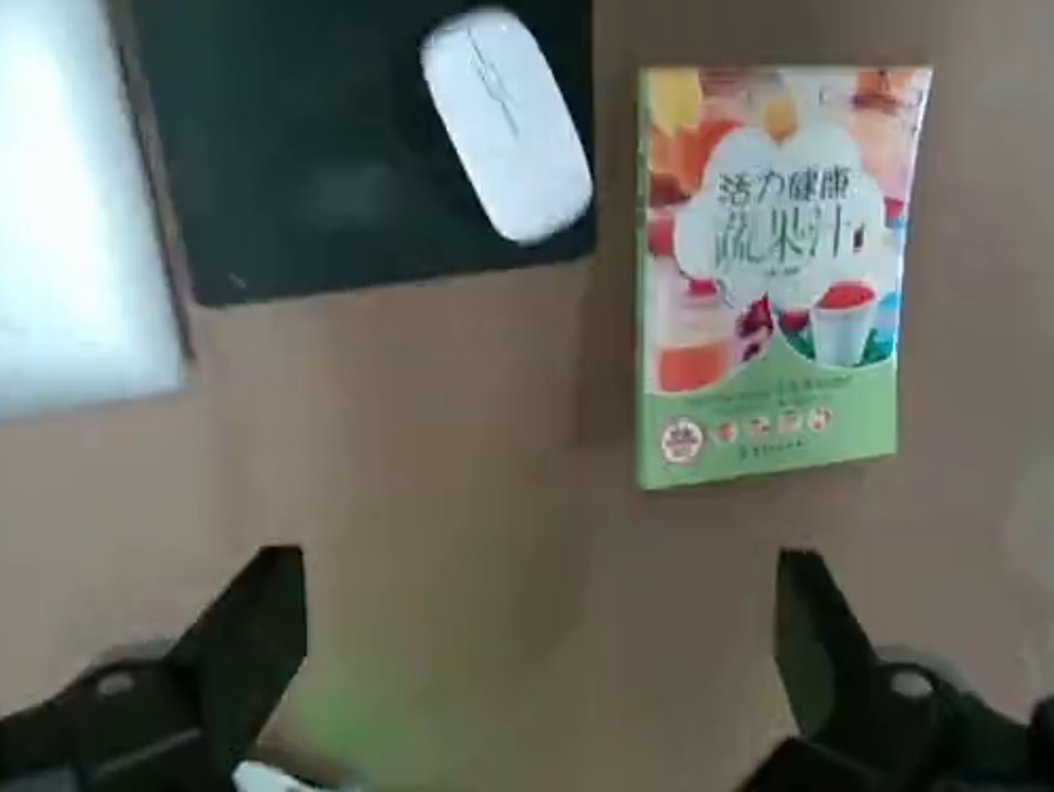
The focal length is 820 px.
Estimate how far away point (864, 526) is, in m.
0.613
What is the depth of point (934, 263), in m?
0.543
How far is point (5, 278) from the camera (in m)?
0.361
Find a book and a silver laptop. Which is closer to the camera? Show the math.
Book: pixel (777, 172), depth: about 46.2 cm
Silver laptop: pixel (43, 310), depth: about 37.1 cm
Compare the depths: 37.1 < 46.2
Closer to the camera: silver laptop
